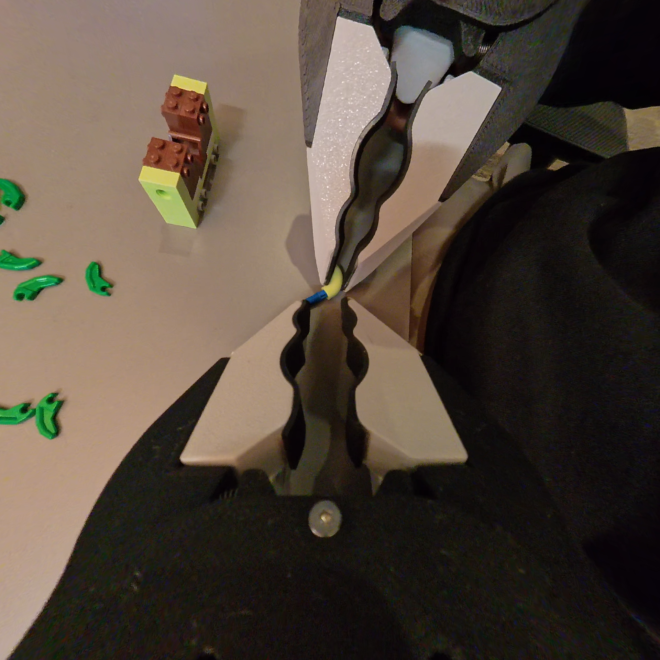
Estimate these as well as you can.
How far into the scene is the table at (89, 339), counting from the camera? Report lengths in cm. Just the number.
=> 13.3
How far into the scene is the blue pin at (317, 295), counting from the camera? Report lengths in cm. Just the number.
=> 15.3
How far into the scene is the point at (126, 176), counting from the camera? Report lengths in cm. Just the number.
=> 15.5
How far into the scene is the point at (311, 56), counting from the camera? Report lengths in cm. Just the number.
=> 10.3
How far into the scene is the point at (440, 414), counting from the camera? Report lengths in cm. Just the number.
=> 7.5
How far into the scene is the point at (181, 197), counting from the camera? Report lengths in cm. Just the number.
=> 13.2
